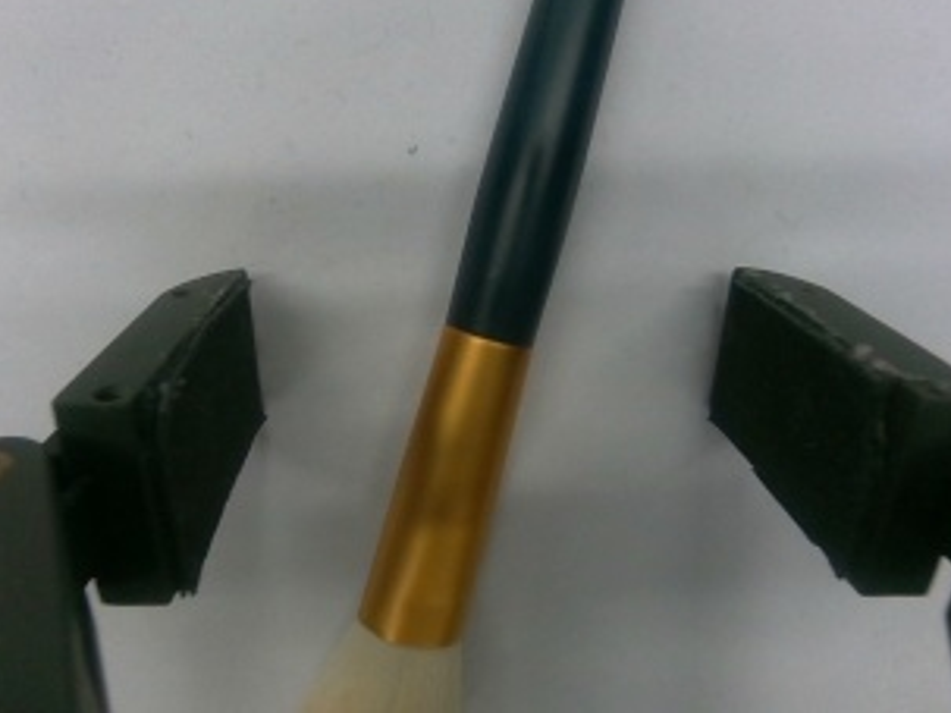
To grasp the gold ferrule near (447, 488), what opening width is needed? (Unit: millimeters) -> About 14 mm, judging by the image.
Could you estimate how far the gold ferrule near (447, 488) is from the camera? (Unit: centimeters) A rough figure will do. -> About 9 cm from the camera.
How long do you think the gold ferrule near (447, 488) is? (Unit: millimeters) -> Roughly 45 mm at its longest.
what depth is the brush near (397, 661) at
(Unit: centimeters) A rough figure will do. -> I'd say 10 cm.
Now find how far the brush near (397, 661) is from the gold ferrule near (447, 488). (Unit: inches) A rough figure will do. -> I'd say 1 in.
